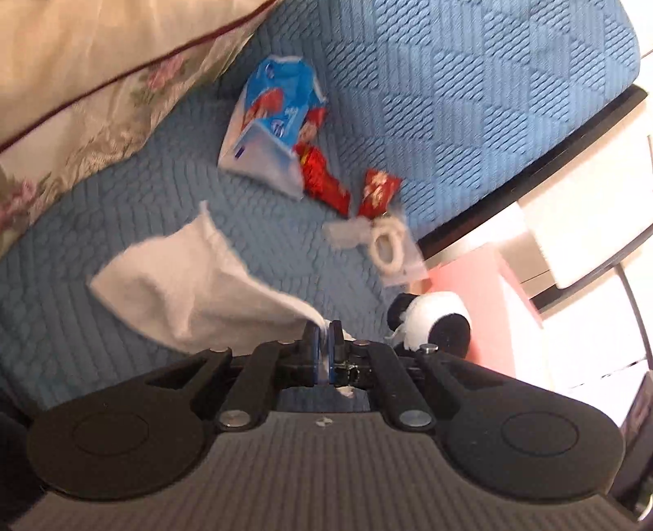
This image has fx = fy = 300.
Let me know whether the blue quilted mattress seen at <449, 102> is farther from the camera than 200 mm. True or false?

true

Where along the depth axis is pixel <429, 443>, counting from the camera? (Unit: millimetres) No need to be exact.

50 mm

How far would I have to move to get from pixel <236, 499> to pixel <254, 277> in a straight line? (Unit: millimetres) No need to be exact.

209 mm

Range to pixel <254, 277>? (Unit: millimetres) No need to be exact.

240 mm

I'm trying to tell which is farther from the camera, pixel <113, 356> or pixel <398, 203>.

pixel <398, 203>

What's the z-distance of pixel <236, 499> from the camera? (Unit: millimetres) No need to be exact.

36 mm

